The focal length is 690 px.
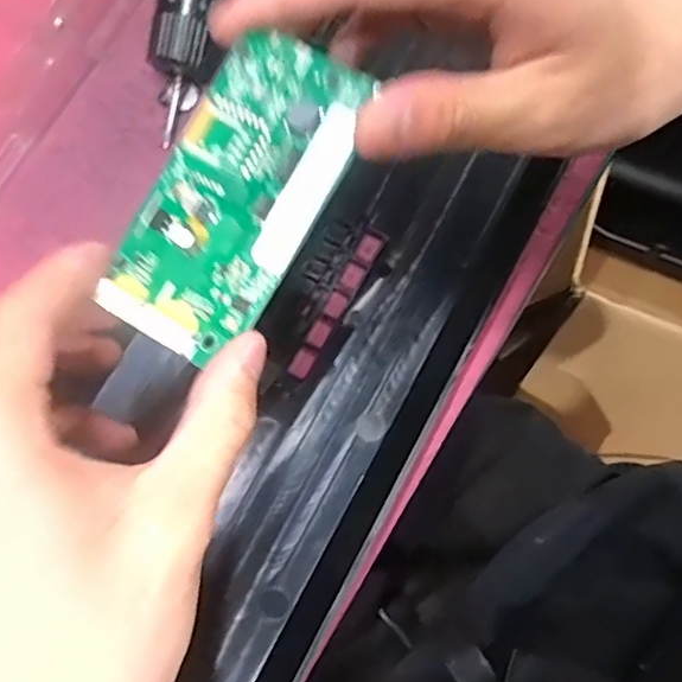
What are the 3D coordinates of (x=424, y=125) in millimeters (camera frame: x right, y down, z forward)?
(23, -59, 196)

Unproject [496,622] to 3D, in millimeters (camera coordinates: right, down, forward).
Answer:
(99, 181, 435)

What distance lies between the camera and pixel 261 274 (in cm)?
19.9

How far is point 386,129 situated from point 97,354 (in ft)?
0.351

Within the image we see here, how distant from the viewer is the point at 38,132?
0.317 meters

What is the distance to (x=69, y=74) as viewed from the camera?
32.6cm

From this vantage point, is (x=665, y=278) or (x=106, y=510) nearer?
(x=106, y=510)

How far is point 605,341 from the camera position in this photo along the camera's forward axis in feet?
1.919

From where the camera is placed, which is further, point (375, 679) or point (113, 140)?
point (375, 679)

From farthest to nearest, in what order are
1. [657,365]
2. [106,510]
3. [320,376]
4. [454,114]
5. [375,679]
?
[657,365] → [375,679] → [320,376] → [454,114] → [106,510]

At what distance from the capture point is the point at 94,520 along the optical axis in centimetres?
14.6

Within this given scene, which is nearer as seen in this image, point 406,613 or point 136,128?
point 136,128

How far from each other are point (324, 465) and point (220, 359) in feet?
0.377

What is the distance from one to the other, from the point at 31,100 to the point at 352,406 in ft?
0.679

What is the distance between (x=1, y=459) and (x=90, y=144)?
22.4 centimetres

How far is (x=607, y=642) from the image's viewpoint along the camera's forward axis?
409 millimetres

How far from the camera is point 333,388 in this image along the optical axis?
0.965ft

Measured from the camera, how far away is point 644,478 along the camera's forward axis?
1.569ft

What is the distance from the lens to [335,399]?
0.292 meters

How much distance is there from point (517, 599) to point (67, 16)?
0.419m

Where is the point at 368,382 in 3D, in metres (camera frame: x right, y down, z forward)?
(0.011, 0.018, 0.295)

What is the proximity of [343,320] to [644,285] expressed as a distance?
2.273 feet

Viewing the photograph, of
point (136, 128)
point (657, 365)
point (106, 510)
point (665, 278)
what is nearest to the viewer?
point (106, 510)
